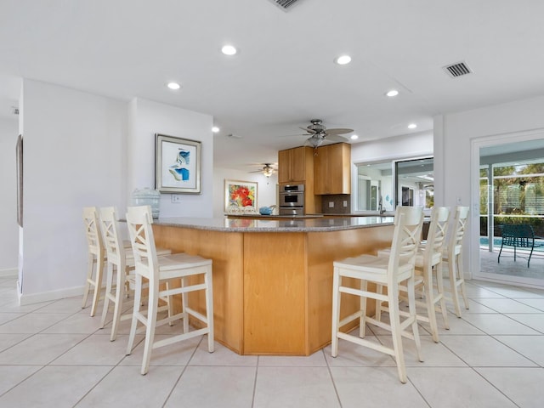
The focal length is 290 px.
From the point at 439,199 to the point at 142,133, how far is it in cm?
427

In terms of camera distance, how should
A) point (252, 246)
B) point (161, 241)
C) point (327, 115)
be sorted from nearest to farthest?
point (252, 246)
point (161, 241)
point (327, 115)

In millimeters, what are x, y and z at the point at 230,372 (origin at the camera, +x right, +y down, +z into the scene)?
(-252, 1033, 1753)

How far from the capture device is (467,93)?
3434 millimetres

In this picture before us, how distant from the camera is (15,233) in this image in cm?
430

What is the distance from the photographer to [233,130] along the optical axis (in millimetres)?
5109

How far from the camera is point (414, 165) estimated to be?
5.62 metres

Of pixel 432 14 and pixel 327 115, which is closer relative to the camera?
pixel 432 14

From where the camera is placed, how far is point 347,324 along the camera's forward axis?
229cm

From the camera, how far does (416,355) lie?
194cm

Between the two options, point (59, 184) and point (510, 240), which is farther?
point (510, 240)

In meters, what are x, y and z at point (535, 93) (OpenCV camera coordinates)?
(3.16, -1.33, 3.44)

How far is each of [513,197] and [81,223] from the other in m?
5.53

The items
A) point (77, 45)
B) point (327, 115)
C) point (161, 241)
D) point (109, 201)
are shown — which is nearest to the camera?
point (77, 45)

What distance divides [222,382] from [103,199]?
9.22ft

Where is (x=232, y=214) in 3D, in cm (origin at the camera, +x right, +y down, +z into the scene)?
(-87, 24, 634)

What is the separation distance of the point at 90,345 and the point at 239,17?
2.63m

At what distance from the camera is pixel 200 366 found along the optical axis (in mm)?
1820

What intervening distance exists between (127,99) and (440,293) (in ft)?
13.2

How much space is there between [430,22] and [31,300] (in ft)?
14.8

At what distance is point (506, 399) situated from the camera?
1507 millimetres

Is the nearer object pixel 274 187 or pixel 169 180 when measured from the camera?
pixel 169 180

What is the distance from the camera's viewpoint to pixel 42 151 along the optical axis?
3.13 m
